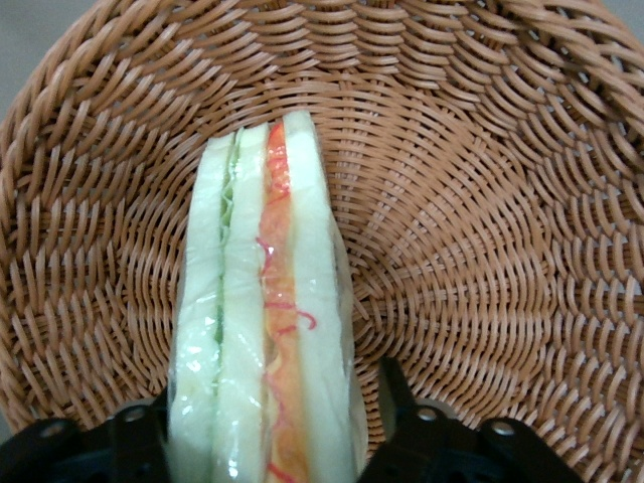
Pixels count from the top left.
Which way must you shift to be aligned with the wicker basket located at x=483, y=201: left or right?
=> The answer is right.
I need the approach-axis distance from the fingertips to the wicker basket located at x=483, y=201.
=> Roughly 1.0 in ahead of the tips.
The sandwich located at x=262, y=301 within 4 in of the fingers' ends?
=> Yes.
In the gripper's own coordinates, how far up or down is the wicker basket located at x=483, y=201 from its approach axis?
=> Shift 2.7 in up.
